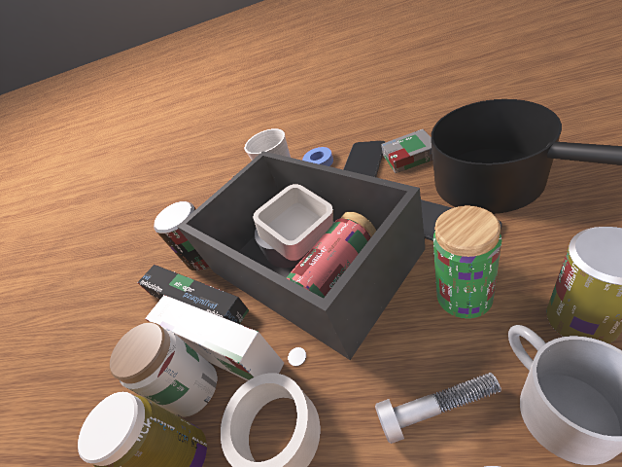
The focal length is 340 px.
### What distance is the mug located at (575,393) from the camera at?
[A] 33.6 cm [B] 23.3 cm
[A] 33.6 cm

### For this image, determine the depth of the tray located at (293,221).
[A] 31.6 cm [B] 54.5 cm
[B] 54.5 cm

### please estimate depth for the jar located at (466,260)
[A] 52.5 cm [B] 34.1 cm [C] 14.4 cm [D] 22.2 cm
[B] 34.1 cm

